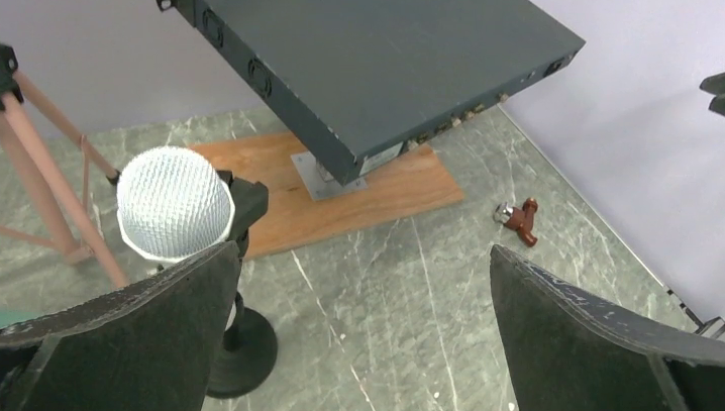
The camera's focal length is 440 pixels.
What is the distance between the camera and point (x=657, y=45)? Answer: Approximately 73.6 centimeters.
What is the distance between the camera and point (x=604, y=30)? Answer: Approximately 80.7 centimeters.
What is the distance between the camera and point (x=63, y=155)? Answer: Approximately 64.4 centimeters.
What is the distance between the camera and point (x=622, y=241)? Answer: Approximately 82.6 centimeters.
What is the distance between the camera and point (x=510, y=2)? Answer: Approximately 59.9 centimeters.
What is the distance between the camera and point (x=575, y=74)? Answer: Approximately 88.3 centimeters.
